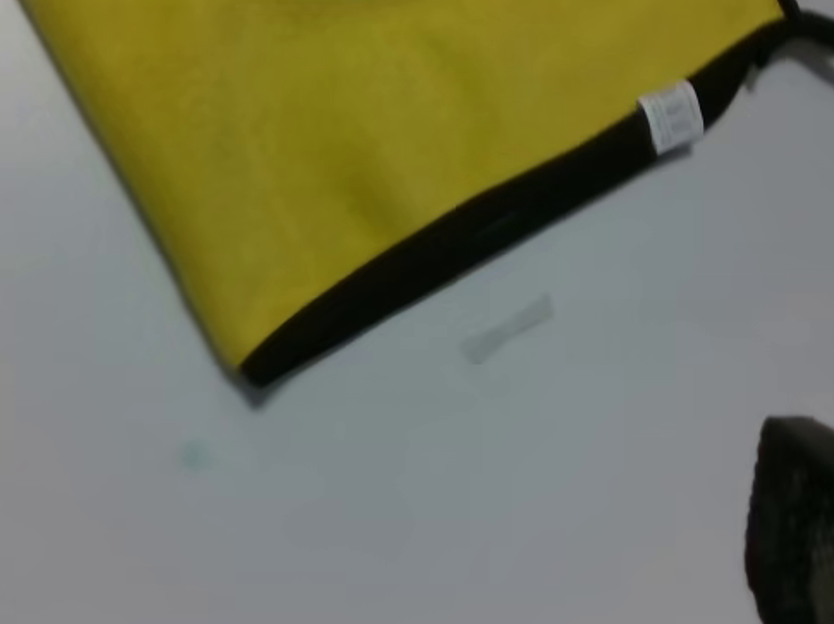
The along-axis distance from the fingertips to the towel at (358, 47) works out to 253 mm.
